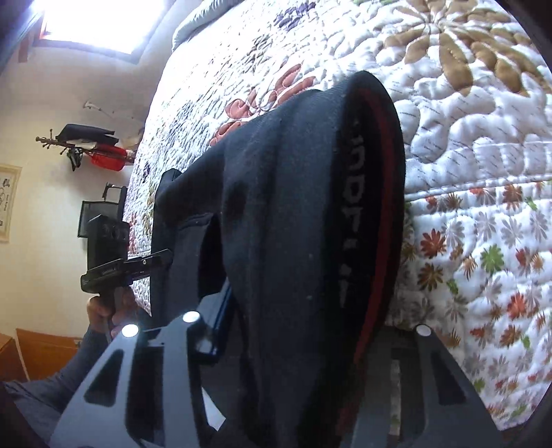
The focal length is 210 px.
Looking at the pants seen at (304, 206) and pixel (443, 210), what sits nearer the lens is the pants seen at (304, 206).
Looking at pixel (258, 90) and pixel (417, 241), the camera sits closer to pixel (417, 241).
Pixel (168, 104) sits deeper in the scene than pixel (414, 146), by 58.9 cm.
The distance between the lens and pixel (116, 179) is 202.6 cm.
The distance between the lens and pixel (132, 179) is 87.1 cm.
